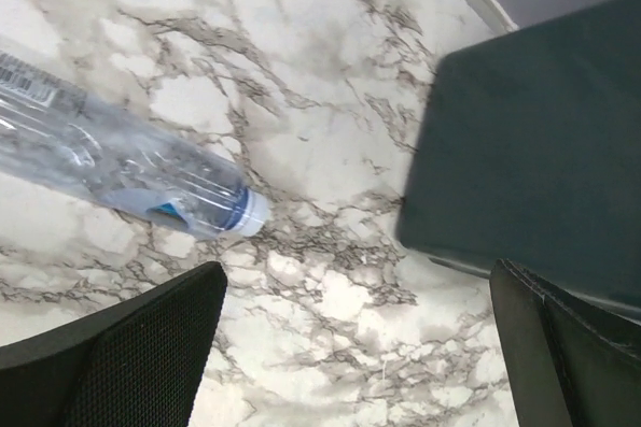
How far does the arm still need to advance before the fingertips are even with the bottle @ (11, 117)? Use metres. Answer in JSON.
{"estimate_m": 0.125}

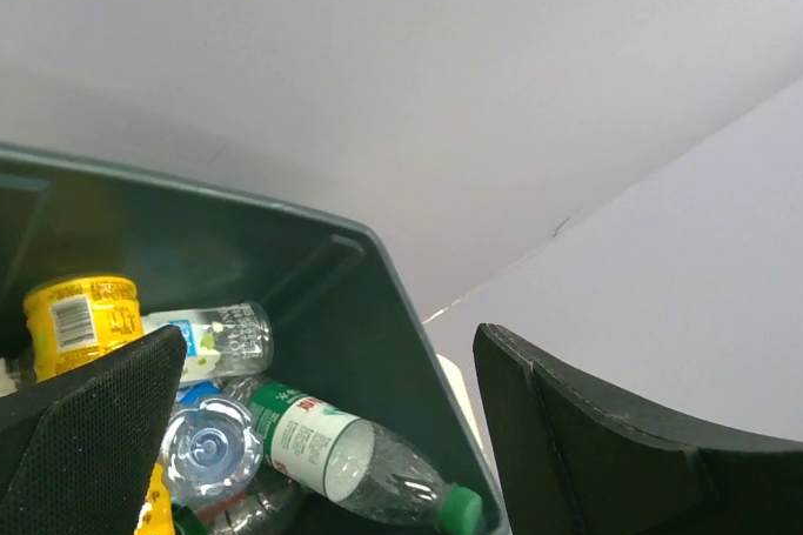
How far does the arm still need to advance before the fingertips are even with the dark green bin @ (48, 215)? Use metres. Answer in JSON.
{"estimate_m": 0.127}

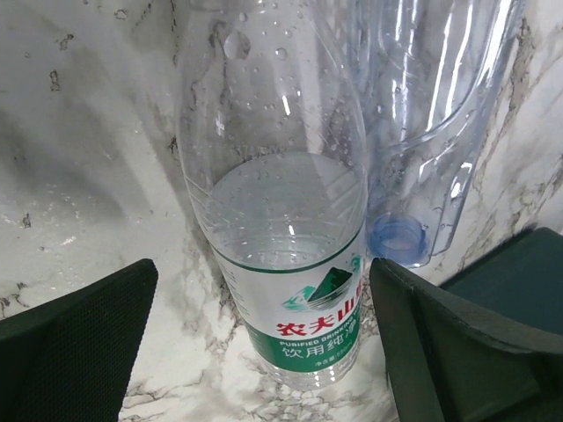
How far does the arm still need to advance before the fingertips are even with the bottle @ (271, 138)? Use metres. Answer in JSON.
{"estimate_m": 0.052}

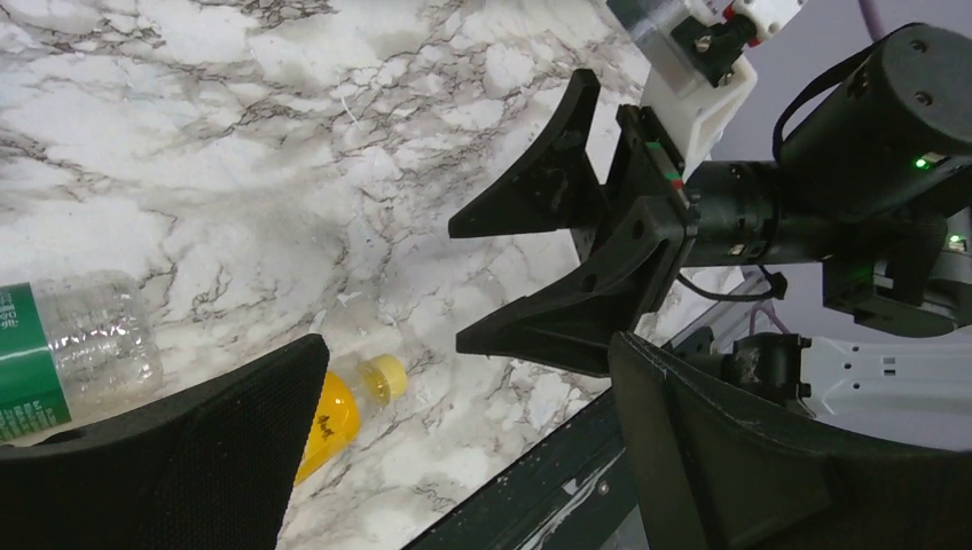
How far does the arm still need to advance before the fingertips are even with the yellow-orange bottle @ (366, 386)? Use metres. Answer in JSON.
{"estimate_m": 0.069}

